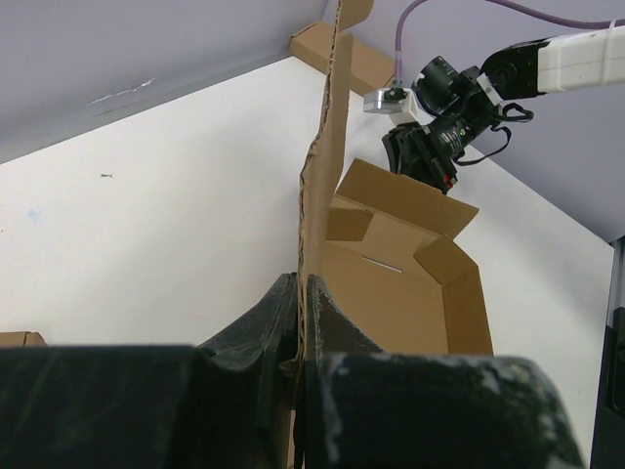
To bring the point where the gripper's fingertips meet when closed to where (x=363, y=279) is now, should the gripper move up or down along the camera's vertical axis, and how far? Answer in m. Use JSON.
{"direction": "down", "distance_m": 0.035}

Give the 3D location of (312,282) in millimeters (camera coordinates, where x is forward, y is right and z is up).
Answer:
(129, -2, -15)

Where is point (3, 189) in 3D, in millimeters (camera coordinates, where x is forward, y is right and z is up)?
(390, -323, 51)

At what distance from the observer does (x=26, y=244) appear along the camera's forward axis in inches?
14.37

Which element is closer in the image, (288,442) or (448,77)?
(288,442)

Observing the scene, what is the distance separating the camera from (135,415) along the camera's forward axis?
0.031 m

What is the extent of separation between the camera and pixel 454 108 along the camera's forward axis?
49.3 centimetres

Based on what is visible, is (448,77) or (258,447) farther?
(448,77)

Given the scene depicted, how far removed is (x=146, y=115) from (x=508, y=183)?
0.633m

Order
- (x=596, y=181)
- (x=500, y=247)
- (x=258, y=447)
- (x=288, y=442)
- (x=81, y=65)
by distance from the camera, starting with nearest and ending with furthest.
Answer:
1. (x=258, y=447)
2. (x=288, y=442)
3. (x=81, y=65)
4. (x=500, y=247)
5. (x=596, y=181)

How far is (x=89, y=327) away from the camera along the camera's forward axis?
340mm

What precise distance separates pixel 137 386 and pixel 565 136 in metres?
0.833

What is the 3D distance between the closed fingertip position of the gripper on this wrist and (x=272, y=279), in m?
0.287

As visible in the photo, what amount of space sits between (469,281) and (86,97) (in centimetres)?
53.6

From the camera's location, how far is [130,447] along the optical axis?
0.029 meters

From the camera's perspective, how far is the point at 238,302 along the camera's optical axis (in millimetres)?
402

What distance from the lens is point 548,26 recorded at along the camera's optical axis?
62.5 cm

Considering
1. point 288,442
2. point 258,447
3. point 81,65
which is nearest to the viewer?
point 258,447

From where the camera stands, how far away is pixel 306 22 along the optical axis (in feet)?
2.578

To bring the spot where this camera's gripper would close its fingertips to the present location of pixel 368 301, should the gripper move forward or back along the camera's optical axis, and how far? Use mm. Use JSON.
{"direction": "forward", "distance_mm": 301}

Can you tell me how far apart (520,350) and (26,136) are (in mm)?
659

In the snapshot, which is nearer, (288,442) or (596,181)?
(288,442)

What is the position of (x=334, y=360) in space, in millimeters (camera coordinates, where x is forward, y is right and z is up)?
(34, 2, -11)

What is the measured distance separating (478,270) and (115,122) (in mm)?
493

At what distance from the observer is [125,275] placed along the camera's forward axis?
379 mm

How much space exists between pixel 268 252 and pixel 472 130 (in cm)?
30.8

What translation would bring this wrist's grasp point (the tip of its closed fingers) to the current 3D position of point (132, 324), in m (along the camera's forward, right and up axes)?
(0.204, -0.167, -0.065)
